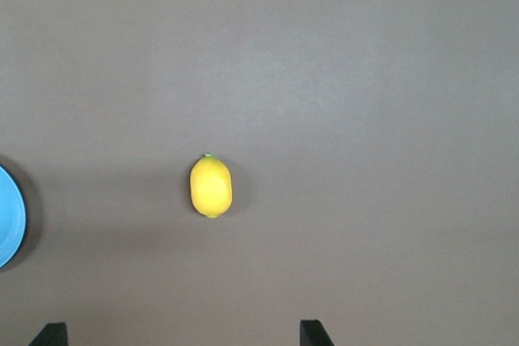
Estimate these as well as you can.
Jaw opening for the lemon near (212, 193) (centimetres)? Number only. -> 5.7
